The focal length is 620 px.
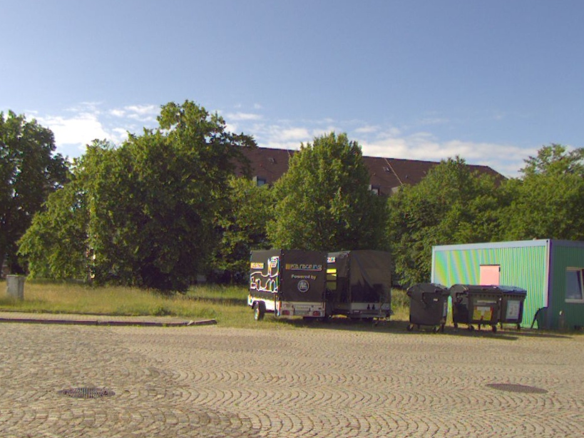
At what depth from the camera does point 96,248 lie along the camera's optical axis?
1523 inches

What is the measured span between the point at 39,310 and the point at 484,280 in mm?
14587

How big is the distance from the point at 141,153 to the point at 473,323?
22677 millimetres

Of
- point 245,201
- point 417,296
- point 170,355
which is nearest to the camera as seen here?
point 170,355

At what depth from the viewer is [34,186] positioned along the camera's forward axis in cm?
5992

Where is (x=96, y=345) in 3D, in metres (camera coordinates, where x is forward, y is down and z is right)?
(11.26, 2.32, -3.72)

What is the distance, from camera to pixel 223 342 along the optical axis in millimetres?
13200

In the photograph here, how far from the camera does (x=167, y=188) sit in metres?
37.9

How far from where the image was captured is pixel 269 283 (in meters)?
19.9

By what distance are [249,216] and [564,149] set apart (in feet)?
145

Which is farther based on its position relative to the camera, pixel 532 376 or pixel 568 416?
pixel 532 376

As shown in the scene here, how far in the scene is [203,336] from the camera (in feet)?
46.3

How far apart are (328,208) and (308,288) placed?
86.2 feet

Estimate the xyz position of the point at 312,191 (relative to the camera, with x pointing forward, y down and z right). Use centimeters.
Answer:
(4981, -200, 145)

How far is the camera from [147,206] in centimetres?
3465

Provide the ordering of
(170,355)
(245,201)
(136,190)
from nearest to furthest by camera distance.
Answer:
(170,355) → (136,190) → (245,201)

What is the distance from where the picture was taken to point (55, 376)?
7894mm

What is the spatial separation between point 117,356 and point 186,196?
91.8ft

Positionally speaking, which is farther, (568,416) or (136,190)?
(136,190)

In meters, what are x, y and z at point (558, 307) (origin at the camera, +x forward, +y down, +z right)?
(22.94, 2.97, 8.90)

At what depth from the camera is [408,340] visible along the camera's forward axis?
15.8m

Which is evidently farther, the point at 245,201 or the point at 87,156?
the point at 245,201

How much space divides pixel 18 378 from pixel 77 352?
8.75ft
